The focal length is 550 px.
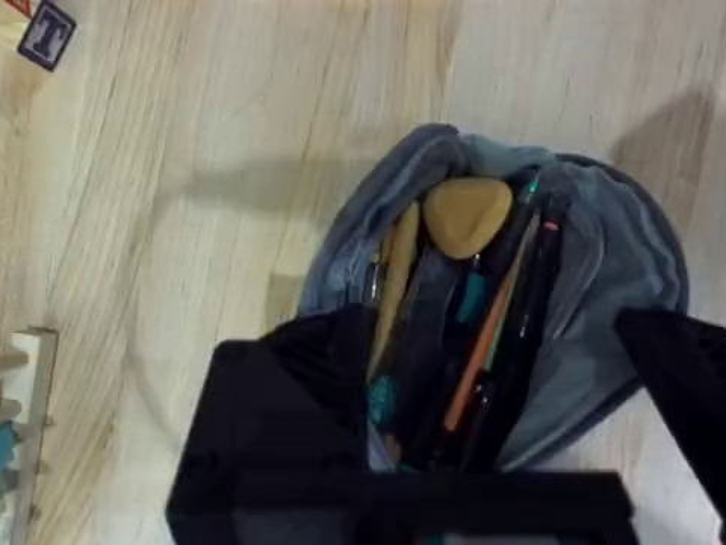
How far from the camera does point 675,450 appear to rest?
0.283 metres

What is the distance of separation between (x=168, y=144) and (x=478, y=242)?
16.7cm

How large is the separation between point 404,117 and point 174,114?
0.119 m

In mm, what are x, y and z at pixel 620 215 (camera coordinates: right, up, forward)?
(103, 23, 220)

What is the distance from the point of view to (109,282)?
0.291 meters

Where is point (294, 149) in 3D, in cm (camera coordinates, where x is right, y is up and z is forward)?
(-3.6, 6.4, 28.7)

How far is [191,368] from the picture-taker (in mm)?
290

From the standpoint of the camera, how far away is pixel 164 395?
0.291 metres

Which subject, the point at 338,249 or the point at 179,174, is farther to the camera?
the point at 179,174

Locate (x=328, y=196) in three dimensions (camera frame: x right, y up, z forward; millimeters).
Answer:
(-18, 40, 287)

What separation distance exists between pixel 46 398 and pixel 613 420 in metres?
0.297

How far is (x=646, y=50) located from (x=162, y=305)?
0.925 feet

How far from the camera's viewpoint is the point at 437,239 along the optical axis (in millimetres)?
257

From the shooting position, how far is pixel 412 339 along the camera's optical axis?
24.9 centimetres

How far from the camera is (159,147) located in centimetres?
28.9

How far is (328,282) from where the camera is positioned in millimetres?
255

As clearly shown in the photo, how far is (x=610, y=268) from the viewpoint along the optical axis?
222 mm

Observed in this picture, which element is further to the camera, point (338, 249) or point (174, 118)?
point (174, 118)

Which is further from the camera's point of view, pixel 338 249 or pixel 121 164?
pixel 121 164

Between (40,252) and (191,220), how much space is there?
3.23 inches

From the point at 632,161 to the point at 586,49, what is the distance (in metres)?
0.062
